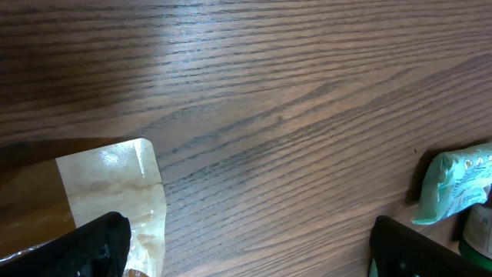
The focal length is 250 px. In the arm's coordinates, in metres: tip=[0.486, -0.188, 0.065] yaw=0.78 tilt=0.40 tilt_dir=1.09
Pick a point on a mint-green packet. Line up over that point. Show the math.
Mint-green packet: pixel (458, 175)
Going straight down, the gripper lands at: (203, 158)
Offset right in the picture ≈ 0.227 m
Offset up in the picture ≈ -0.040 m
Picture right, in the arm's axes = (cos(yaw), sin(yaw)) = (cos(0.78), sin(0.78)) = (0.711, 0.703)
Picture up, in the arm's axes = (-sin(yaw), cos(yaw)) = (-0.703, 0.711)
Move = offset right · picture right + offset up · picture up = 0.227 · (0.711, 0.703) + (-0.040) · (-0.703, 0.711) = (0.190, 0.131) m
New position = tip + move = (0.486, -0.188) + (0.190, 0.131) = (0.676, -0.057) m
Length of the move = √(0.190² + 0.131²) = 0.231 m
Lined up before the move (within 0.02 m)? 0.231 ≥ 0.02, so no
